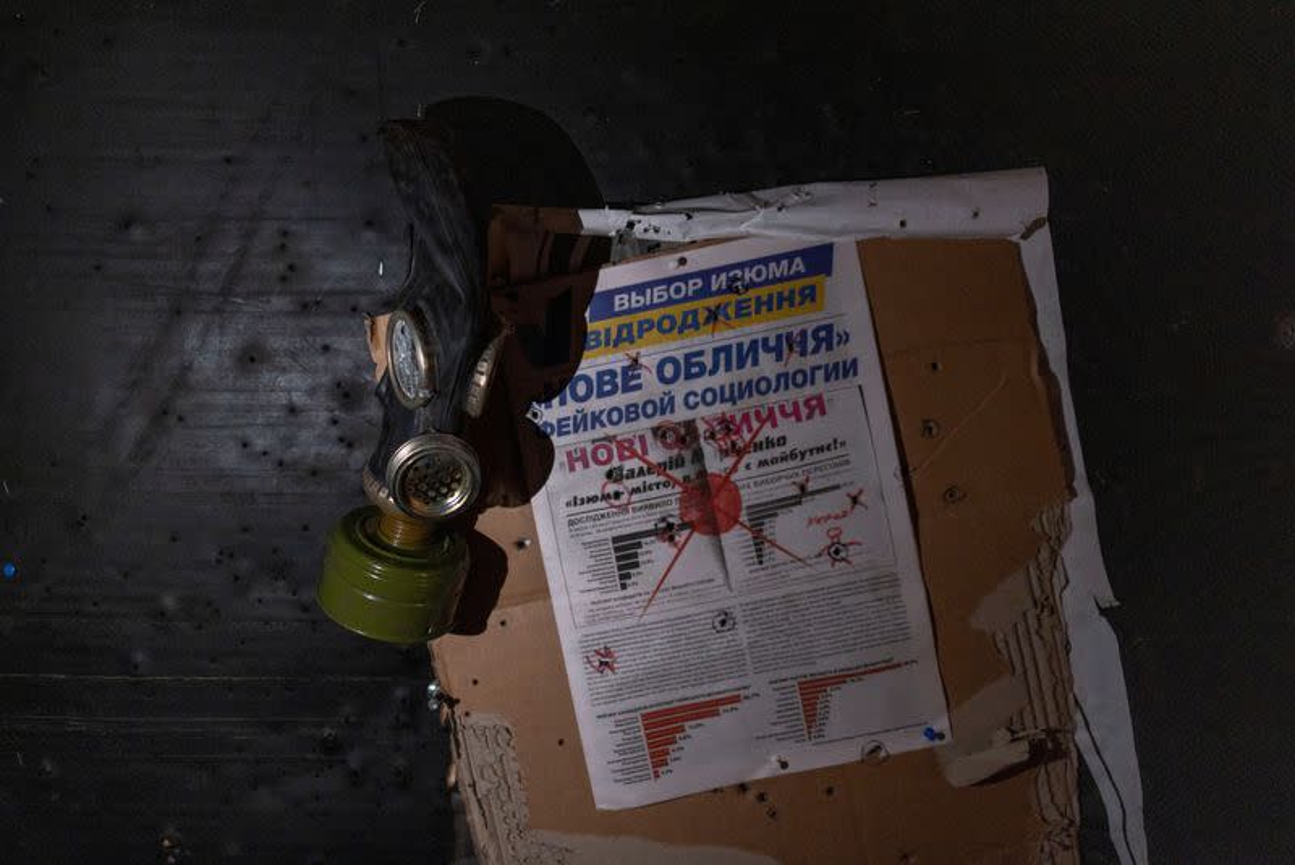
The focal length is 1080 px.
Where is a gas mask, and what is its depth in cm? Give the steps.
Location: (420, 417)
Opposite edges: (395, 640), (439, 144)
Span in the image = √((439 − 395)² + (640 − 144)²) = 498 px
Actual span ≈ 35.4 cm
Distance from the camera = focal length × actual span ÷ span in the image = 1080 × 35.4 ÷ 498 = 76.8 cm
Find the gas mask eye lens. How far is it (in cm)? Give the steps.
Location: (410, 358)
Opposite edges: (402, 310), (416, 407)
Span in the image = √((416 − 402)² + (407 − 310)²) = 98 px
Actual span ≈ 6.9 cm
Distance from the camera = focal length × actual span ÷ span in the image = 1080 × 6.9 ÷ 98 = 76.0 cm
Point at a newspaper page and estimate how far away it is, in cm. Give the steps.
Location: (735, 525)
Opposite edges: (721, 248), (745, 778)
Span in the image = √((745 − 721)² + (778 − 248)²) = 531 px
Actual span ≈ 42.3 cm
Distance from the camera = focal length × actual span ÷ span in the image = 1080 × 42.3 ÷ 531 = 86.0 cm
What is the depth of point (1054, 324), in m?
0.855
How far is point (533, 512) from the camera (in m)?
0.863
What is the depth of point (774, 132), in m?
0.844
